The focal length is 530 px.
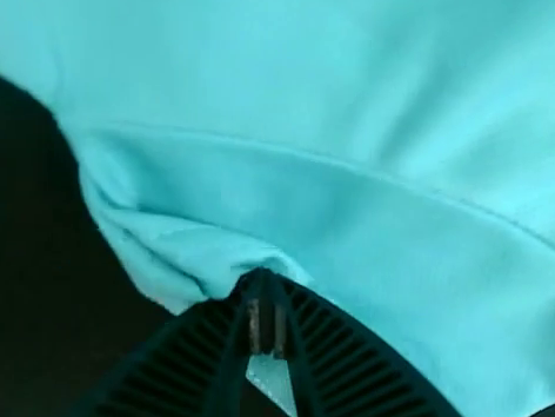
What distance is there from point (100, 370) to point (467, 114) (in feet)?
0.412

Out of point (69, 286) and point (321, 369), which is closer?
point (321, 369)

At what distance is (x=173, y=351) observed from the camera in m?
0.100

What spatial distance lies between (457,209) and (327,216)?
3.0 cm

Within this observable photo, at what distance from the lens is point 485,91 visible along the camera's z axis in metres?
0.109

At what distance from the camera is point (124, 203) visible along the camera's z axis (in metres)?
0.128

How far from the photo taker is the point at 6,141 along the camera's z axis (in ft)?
0.416

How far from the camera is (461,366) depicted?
13.7 centimetres

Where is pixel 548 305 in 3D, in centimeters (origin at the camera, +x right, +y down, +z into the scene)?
(6.4, 2.3, 12.6)

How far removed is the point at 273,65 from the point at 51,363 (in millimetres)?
113

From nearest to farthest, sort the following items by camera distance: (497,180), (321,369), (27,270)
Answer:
(321,369)
(497,180)
(27,270)

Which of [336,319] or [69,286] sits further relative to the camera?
[69,286]

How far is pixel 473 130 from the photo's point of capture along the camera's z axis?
112 mm

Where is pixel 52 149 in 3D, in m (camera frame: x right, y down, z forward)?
(-0.052, -0.014, 0.126)

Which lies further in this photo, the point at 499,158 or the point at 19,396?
the point at 19,396

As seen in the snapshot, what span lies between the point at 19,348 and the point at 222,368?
0.303 ft

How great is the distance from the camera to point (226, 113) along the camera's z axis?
11.7 cm

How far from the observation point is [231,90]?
11.5cm

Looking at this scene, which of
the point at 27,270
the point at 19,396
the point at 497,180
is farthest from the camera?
the point at 19,396

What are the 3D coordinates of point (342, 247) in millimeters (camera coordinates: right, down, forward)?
(16, 10, 130)

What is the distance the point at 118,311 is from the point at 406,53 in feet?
0.332

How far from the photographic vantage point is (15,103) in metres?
0.121

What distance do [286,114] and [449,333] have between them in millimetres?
69
